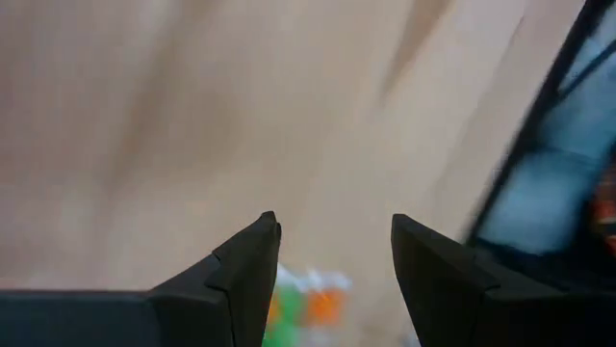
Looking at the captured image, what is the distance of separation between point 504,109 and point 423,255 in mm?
184

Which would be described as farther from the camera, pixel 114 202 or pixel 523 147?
pixel 523 147

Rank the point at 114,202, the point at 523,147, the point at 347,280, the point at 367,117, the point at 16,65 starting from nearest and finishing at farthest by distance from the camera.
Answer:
the point at 16,65 < the point at 114,202 < the point at 367,117 < the point at 347,280 < the point at 523,147

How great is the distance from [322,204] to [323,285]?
0.165ft

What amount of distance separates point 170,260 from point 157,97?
0.233 feet

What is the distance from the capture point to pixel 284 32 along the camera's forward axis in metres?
0.136

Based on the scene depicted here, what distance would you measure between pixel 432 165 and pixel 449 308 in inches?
5.55

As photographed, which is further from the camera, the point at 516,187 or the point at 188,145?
the point at 516,187

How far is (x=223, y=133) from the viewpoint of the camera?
136 mm

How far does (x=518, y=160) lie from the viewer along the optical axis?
237 mm

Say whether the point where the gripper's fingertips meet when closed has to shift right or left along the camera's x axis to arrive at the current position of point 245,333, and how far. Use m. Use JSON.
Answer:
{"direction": "left", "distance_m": 0.024}

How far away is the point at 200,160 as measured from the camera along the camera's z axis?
134 millimetres

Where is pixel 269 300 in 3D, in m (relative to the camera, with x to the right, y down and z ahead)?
(-0.012, 0.036, 0.091)

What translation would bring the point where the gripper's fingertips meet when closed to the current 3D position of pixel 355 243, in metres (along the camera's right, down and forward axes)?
(0.017, 0.021, 0.076)

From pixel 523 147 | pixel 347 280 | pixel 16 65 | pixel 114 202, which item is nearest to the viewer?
pixel 16 65

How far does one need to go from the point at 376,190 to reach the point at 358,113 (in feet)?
0.155

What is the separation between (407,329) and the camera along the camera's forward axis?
0.230m

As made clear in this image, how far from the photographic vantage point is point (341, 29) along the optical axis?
0.147 meters

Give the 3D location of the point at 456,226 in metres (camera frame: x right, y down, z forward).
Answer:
(0.106, 0.036, 0.224)

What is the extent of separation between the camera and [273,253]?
0.093 meters

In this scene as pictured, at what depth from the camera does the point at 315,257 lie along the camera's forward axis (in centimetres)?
17.5

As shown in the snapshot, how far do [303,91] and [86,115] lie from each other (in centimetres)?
8.8

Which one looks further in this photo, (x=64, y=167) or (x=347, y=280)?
(x=347, y=280)

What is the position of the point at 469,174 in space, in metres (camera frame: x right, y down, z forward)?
(0.111, -0.001, 0.216)

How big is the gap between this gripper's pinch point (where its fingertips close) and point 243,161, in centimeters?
5.8

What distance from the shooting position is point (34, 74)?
0.339 ft

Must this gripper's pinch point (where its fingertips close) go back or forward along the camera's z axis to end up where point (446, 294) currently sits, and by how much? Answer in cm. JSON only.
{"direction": "back", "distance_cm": 3.9}
